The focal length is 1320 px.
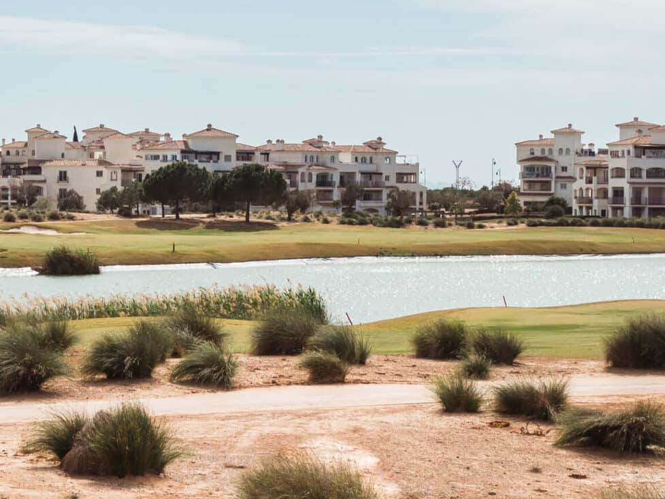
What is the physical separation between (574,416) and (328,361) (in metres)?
6.19

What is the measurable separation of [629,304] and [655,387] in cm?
2012

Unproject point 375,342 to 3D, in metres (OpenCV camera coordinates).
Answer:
(0.96, 2.20, 31.81)

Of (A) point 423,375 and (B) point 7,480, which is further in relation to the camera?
(A) point 423,375

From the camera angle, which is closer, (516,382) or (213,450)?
(213,450)

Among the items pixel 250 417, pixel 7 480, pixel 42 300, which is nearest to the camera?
pixel 7 480

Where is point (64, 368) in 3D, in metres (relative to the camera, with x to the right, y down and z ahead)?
(-4.82, 2.17, 23.50)

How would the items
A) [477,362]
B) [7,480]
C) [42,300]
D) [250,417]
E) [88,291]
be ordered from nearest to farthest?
1. [7,480]
2. [250,417]
3. [477,362]
4. [42,300]
5. [88,291]

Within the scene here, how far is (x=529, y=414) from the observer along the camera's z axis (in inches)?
841

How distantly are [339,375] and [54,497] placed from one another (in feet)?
34.4

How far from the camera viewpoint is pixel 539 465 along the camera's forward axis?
17789 mm

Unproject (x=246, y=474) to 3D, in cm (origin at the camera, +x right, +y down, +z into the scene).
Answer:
(-84, 217, 1284)

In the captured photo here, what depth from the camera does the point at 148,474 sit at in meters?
15.9

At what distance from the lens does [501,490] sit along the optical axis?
16.1 metres

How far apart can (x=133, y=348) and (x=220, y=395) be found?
120 inches

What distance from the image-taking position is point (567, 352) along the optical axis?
2991 cm

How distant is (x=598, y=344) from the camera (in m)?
31.2

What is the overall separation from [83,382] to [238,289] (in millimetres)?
18764

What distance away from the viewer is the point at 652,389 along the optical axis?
78.9 ft

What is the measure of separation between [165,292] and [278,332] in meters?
24.0

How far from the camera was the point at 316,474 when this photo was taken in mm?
12412

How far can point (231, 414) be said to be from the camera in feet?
68.3
